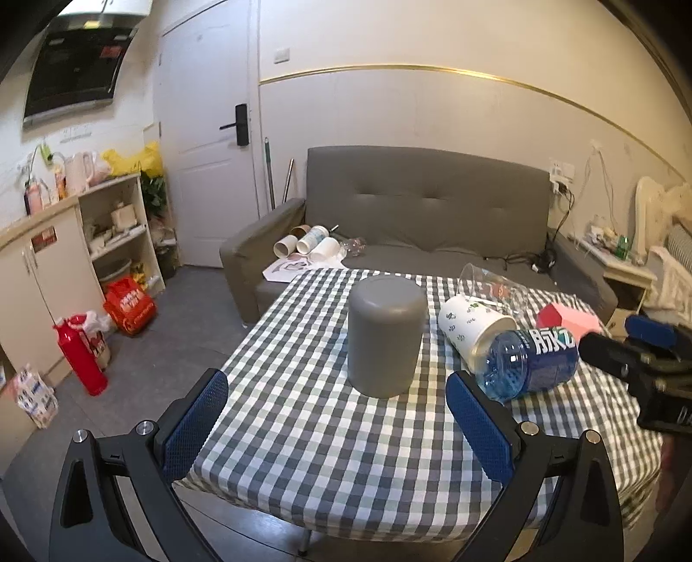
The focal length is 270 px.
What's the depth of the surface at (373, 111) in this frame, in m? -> approximately 1.021 m
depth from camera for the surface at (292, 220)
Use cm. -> approximately 117.5 cm
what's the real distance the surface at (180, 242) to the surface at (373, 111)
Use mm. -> approximately 1613 mm
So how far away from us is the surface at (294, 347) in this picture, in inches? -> approximately 12.3 in
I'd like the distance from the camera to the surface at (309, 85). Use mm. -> approximately 1019 mm
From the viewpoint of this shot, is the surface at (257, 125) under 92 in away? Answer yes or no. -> yes
